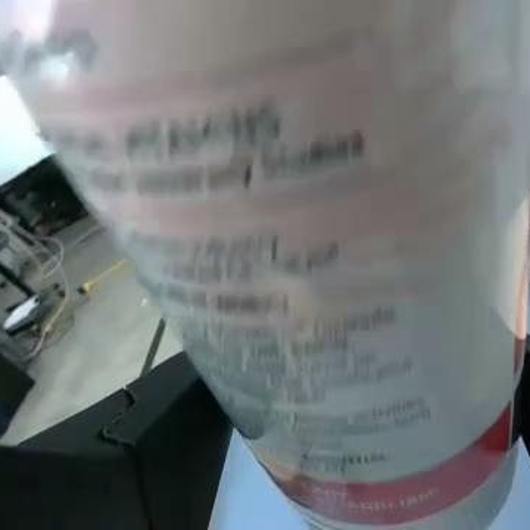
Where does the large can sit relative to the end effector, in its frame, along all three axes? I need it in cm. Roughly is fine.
left 1cm; up 5cm; back 5cm
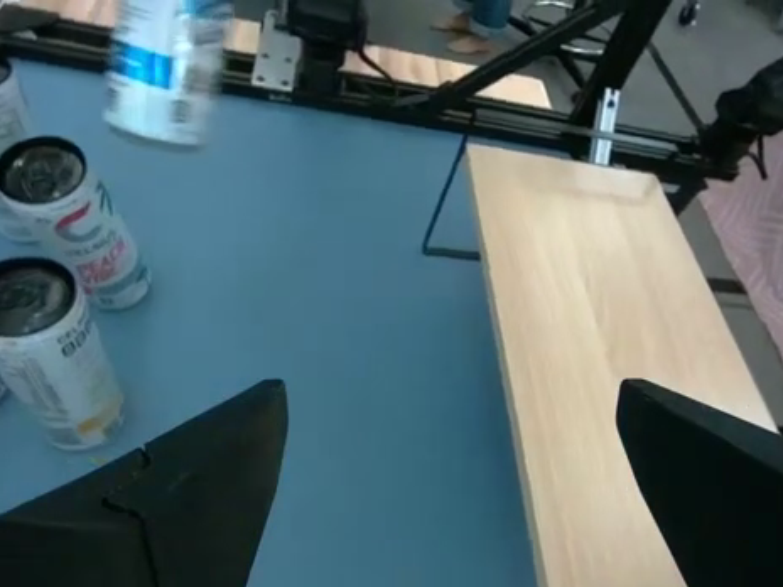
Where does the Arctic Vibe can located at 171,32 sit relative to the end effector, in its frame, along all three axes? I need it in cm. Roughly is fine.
left 15cm; up 10cm; forward 27cm
